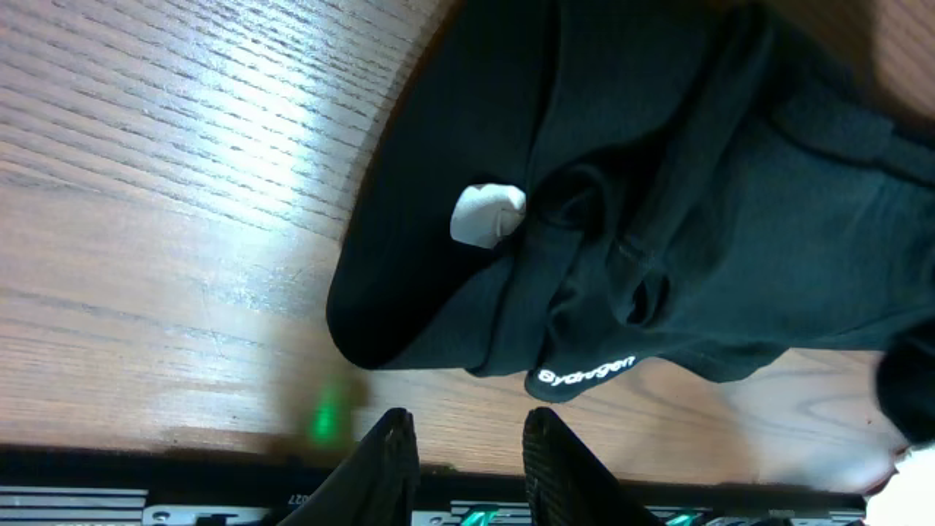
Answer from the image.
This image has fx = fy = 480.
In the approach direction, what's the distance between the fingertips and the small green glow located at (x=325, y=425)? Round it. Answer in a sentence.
The gripper's remaining advance to be level with the small green glow located at (x=325, y=425) is 0.15 m.
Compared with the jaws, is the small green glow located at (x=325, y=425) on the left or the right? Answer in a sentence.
To grasp the small green glow located at (x=325, y=425), the jaws have to slide left.
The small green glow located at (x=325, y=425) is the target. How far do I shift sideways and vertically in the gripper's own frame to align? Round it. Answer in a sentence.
To center the small green glow located at (x=325, y=425) on the tool axis, the gripper moves 0.09 m left and 0.15 m down.
